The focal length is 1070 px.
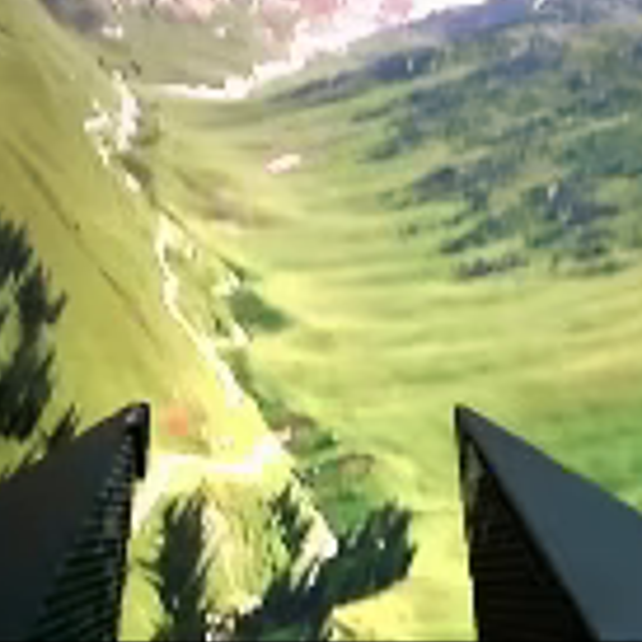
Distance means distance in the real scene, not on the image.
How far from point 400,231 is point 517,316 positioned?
3.15 inches

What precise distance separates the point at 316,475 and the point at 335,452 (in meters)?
0.01

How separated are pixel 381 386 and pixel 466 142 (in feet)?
0.50

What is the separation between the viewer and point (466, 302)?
550 millimetres

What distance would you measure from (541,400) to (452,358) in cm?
4.8

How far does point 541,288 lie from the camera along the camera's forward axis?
1.792 ft

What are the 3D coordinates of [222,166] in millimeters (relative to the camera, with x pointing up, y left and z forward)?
(90, 57, 620)

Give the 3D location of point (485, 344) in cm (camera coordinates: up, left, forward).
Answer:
(-1.2, -8.1, 53.9)

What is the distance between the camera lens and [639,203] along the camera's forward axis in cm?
56.0

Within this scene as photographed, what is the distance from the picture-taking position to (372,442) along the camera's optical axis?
525 millimetres

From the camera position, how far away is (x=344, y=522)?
0.51 meters

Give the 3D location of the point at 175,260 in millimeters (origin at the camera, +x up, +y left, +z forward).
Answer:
(34, 81, 598)

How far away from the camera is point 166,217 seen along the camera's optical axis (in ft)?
2.00

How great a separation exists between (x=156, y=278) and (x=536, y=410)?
0.22 metres

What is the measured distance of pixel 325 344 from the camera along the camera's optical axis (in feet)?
1.82

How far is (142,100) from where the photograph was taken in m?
0.65

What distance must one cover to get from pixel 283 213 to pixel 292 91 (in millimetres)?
81

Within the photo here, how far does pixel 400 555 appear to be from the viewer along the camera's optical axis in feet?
1.63
